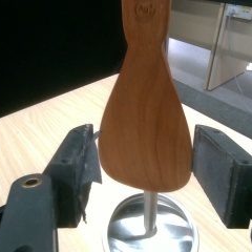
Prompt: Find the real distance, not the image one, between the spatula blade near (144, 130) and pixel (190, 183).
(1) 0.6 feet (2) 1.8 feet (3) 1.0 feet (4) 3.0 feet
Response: 3

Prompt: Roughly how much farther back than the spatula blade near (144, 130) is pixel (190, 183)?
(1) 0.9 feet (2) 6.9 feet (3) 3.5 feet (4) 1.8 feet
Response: 1

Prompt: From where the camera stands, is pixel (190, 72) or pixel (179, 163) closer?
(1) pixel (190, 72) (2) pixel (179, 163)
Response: 2

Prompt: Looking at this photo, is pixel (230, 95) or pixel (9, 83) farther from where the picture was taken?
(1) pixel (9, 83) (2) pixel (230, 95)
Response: 2

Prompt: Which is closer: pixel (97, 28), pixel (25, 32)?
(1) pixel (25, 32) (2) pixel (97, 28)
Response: 1

